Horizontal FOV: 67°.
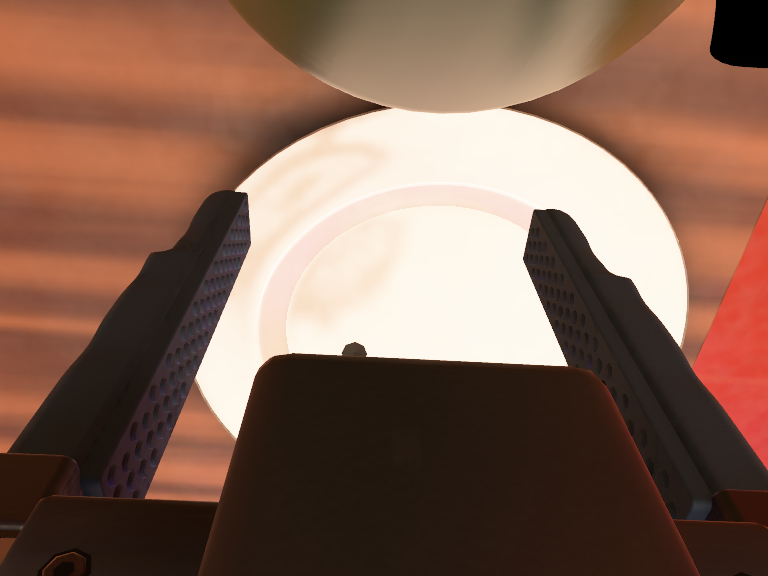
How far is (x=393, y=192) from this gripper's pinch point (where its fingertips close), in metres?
0.096

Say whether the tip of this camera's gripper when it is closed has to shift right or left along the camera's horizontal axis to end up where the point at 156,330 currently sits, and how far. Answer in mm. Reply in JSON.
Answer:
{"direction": "left", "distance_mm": 43}

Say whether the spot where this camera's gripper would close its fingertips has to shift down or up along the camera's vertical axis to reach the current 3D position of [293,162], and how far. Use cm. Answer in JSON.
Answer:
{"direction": "up", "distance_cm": 3.7}

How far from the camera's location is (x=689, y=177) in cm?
27.1

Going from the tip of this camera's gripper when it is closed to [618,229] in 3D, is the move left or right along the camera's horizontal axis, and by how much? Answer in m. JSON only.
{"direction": "right", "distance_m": 0.107}

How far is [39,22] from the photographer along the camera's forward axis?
237 mm

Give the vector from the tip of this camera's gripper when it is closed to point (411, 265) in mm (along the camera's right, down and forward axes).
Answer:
(12, 6, 123)

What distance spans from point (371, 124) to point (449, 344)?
0.132 meters

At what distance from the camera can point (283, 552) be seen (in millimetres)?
34

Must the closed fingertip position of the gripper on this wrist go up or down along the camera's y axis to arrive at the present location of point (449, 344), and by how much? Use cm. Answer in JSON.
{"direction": "down", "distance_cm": 4.9}

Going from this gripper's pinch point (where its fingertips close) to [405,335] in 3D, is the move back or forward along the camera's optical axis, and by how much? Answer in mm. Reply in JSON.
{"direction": "forward", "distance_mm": 147}

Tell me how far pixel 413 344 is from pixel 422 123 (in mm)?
126

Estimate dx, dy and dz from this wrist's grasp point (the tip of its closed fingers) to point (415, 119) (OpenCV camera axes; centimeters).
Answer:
(1.1, -5.2, 7.2)

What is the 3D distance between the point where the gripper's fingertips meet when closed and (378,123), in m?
0.089

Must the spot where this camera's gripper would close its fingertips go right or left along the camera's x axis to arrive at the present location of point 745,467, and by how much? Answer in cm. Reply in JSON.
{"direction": "right", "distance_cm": 5.2}

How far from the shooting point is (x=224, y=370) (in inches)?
12.32

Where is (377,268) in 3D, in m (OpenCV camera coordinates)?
(-0.003, -0.010, 0.292)

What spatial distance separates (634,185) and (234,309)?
198 mm

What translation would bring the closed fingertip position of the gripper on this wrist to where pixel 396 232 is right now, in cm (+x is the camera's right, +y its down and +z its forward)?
(0.4, -0.9, 11.4)

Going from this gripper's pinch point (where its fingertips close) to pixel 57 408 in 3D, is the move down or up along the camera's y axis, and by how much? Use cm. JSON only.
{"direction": "down", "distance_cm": 3.6}
